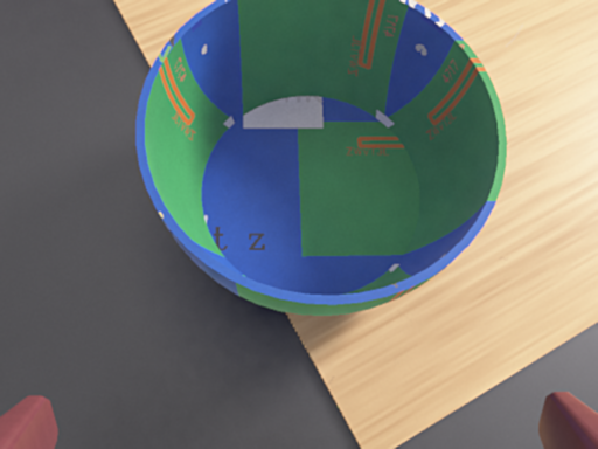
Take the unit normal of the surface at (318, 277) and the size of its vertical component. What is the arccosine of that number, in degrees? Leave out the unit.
0
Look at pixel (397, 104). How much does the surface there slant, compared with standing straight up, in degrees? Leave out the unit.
21
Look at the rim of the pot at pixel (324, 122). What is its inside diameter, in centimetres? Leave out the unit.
10.4
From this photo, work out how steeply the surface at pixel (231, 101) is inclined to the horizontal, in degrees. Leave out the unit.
68
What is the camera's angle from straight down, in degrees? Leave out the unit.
21
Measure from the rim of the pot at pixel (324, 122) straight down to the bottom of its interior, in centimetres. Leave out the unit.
5.0
